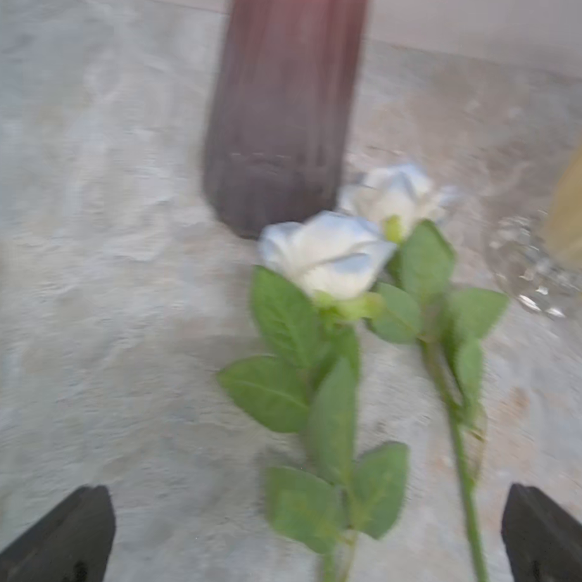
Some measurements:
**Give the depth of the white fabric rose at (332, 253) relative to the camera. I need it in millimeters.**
244 mm

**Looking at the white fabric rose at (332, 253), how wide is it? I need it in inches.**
2.4 in

